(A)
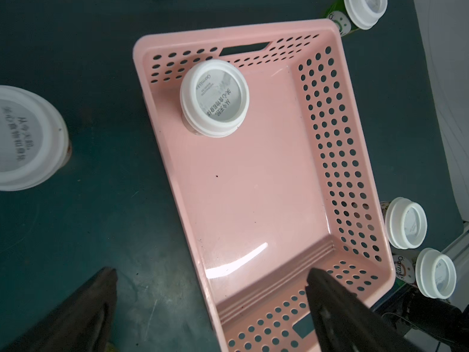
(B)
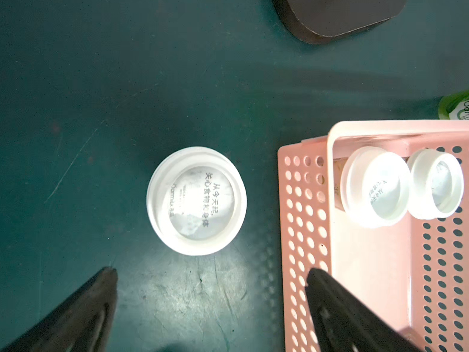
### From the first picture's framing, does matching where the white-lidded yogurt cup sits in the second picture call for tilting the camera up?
yes

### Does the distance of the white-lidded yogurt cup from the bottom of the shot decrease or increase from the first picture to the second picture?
decrease

